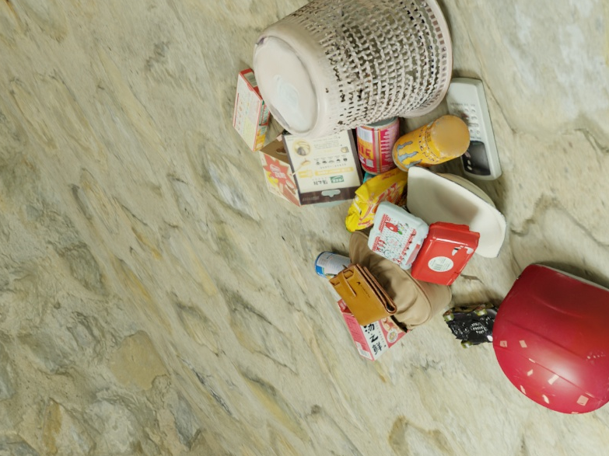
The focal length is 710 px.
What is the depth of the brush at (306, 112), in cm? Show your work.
Edges: (265, 101), (338, 101)
True size across the line of sight ≈ 12.0 cm
Apparent size = 338 − 265 = 73 px
Depth = focal length × true size / apparent size = 710 × 12.0 / 73 = 116.7 cm
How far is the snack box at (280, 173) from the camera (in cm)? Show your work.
Edges: (276, 139), (297, 206)
True size across the line of sight ≈ 12.7 cm
Apparent size = √((297 − 276)² + (206 − 139)²) = 70 px
Depth = focal length × true size / apparent size = 710 × 12.7 / 70 = 128.8 cm
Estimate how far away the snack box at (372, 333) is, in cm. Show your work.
Edges: (339, 300), (388, 349)
True size across the line of sight ≈ 13.0 cm
Apparent size = √((388 − 339)² + (349 − 300)²) = 69 px
Depth = focal length × true size / apparent size = 710 × 13.0 / 69 = 133.8 cm
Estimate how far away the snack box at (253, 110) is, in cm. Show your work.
Edges: (254, 73), (245, 143)
True size across the line of sight ≈ 13.2 cm
Apparent size = √((254 − 245)² + (143 − 73)²) = 71 px
Depth = focal length × true size / apparent size = 710 × 13.2 / 71 = 132.0 cm
